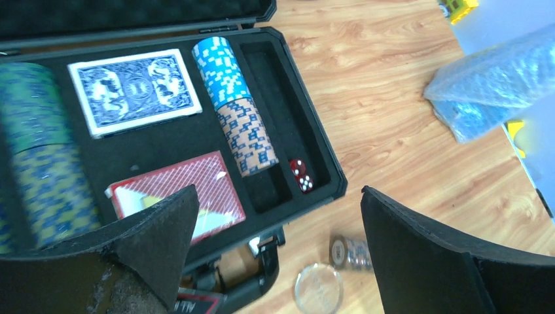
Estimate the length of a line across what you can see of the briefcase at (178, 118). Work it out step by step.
Real size ≈ 23.6 cm
Opposite edges: (86, 177), (288, 49)
Apparent size = √((288 - 86)² + (177 - 49)²) = 239 px
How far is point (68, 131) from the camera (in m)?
0.215
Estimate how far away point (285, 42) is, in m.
0.324
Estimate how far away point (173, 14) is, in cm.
27.7
